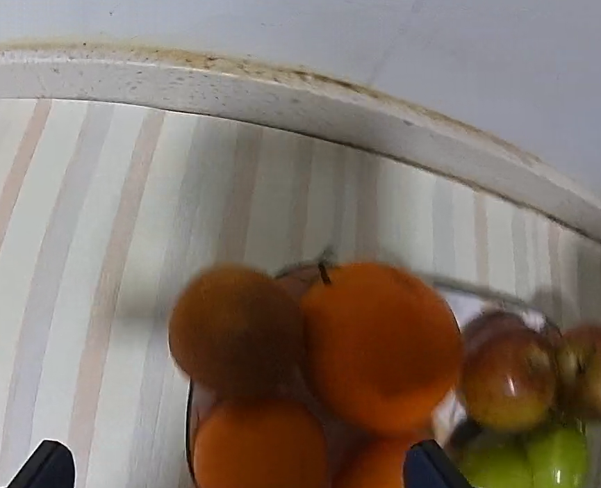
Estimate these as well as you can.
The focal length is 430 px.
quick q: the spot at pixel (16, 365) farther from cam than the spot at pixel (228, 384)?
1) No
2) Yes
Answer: 2
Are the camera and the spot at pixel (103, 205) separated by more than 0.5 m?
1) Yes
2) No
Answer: 2
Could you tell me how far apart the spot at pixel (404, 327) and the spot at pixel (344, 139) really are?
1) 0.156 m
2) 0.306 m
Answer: 1
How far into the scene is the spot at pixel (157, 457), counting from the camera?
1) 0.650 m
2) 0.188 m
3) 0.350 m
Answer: 2
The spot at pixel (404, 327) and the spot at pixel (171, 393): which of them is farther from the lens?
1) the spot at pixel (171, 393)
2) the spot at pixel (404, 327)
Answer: 1
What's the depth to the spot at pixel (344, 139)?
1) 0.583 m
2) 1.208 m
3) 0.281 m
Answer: 3
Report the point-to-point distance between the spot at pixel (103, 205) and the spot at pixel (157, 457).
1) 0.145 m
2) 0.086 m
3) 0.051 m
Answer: 1
